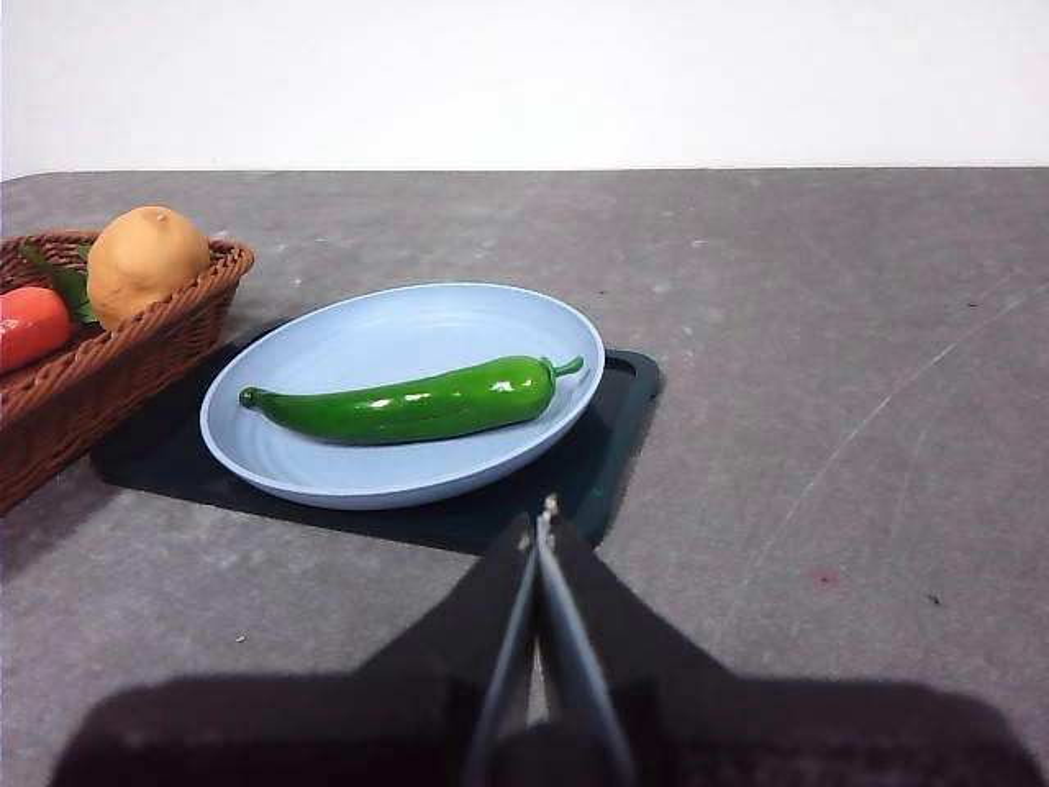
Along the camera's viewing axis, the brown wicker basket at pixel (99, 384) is 36.4 cm out.
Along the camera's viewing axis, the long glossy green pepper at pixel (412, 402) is 34.3 cm out.
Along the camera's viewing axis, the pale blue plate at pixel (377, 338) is 43.9 cm out.
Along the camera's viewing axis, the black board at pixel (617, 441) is 34.8 cm out.
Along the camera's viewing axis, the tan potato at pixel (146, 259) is 39.4 cm out.
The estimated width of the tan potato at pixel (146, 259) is 6.7 cm.
